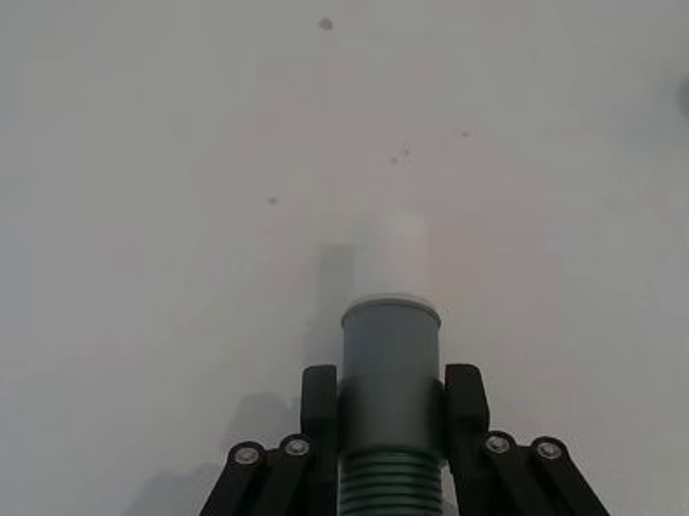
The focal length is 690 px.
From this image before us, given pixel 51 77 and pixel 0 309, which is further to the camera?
pixel 51 77

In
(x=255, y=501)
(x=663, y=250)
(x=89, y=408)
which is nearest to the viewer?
(x=255, y=501)

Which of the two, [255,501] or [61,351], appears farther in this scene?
[61,351]

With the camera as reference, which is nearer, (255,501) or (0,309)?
(255,501)

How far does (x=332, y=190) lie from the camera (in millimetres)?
217

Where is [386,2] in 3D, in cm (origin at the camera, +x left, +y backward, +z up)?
(-1.6, -26.3, 9.5)

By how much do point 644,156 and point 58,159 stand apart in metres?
0.192

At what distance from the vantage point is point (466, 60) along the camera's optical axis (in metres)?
0.250

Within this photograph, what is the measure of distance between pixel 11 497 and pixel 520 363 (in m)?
0.137

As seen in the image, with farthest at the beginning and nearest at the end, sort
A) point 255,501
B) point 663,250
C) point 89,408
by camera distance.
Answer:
point 663,250 → point 89,408 → point 255,501

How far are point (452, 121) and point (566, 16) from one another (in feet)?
0.246

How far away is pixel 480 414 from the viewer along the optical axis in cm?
15.6

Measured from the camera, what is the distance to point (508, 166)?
0.227 meters

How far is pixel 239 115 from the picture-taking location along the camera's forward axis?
9.07 inches

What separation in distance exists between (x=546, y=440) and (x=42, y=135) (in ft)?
0.578

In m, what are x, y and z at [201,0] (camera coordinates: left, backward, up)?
(0.052, -0.258, 0.093)

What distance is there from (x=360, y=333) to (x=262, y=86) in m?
0.104

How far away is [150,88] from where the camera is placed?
23.4 cm

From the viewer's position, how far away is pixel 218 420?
0.179 m

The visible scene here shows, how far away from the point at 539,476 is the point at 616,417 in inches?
2.03

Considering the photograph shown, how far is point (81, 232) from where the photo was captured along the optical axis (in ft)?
0.669

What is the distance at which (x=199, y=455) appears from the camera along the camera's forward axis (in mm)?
174

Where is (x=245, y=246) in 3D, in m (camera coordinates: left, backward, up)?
(0.029, -0.205, 0.003)
